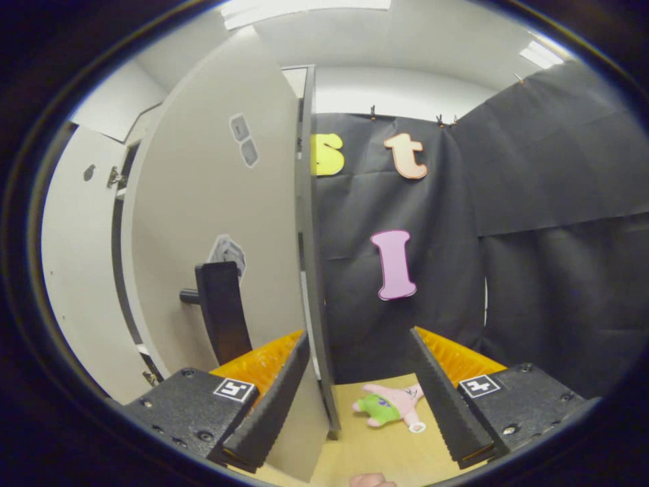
distance camera pixel (488, 247)
[centimetres]

76.6 cm

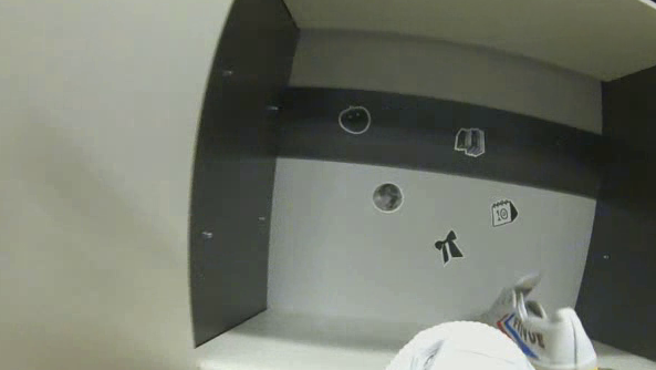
distance camera pixel (566, 335)
[centimetres]

17.2 cm

